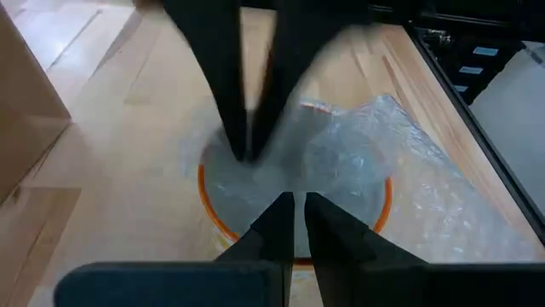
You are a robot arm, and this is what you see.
Between the point at x=152, y=256 and the point at x=501, y=200, the nearer to the camera turns out to be the point at x=152, y=256.
Between the point at x=108, y=225 and the point at x=180, y=78, the nearer to the camera turns out to be the point at x=108, y=225.
Between the point at x=202, y=111 and the point at x=100, y=153, the nearer to the camera turns out to be the point at x=100, y=153.
Measured from the camera, the point at x=75, y=174 is 8 inches away.
The actual distance between the point at x=152, y=256 and the point at x=75, y=174 is close to 4 inches.
